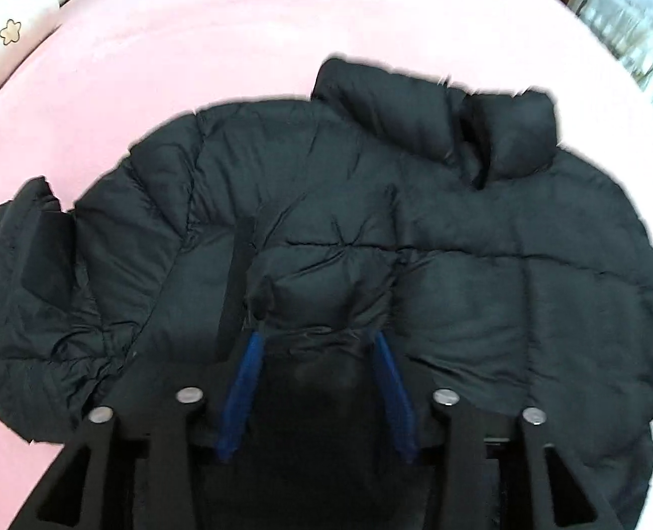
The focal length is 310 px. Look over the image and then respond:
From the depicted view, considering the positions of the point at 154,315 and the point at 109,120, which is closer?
the point at 154,315

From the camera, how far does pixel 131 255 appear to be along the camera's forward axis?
0.510 ft

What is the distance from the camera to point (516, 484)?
0.05m

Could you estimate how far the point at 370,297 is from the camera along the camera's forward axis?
0.476ft

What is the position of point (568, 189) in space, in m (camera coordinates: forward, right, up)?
(0.195, 0.202, 0.061)

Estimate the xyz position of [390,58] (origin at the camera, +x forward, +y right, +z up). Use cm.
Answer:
(27.2, 7.0, 21.8)

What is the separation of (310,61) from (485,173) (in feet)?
0.66

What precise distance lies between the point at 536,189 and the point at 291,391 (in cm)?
21.8

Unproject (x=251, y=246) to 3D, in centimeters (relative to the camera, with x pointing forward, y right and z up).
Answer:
(15.6, -3.8, 1.0)

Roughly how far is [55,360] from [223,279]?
0.11 m

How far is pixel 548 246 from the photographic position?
0.17 meters

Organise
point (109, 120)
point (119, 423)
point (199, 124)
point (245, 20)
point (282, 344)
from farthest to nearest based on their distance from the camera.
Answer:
point (245, 20)
point (109, 120)
point (199, 124)
point (282, 344)
point (119, 423)

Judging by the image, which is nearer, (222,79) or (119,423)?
(119,423)

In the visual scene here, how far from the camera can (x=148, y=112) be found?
231 millimetres

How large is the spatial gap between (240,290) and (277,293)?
0.02 meters

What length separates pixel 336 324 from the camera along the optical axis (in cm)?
14.0

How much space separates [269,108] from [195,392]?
0.18 m

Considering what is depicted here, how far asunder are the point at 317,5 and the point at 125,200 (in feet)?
1.22

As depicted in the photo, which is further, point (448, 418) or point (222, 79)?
point (222, 79)

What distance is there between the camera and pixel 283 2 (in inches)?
12.53

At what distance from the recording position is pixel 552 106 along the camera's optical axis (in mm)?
188

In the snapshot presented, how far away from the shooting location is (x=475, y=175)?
0.19 meters

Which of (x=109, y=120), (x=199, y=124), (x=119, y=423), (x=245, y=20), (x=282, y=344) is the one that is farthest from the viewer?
(x=245, y=20)
